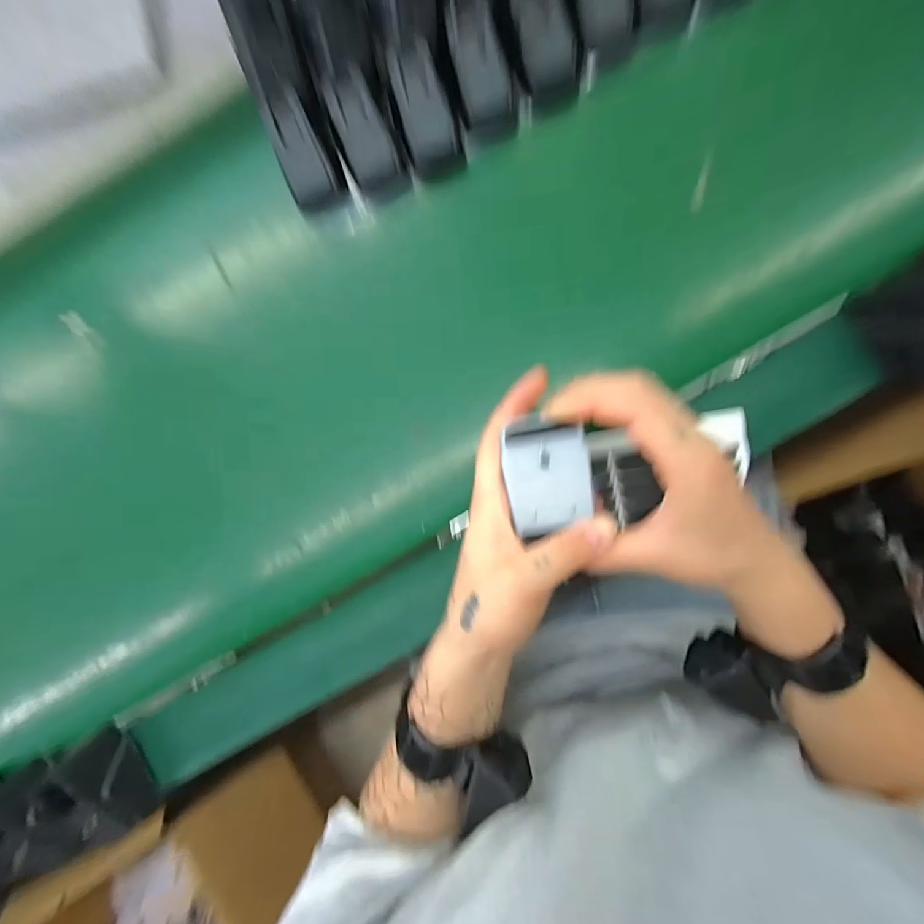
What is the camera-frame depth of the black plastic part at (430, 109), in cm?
31.6
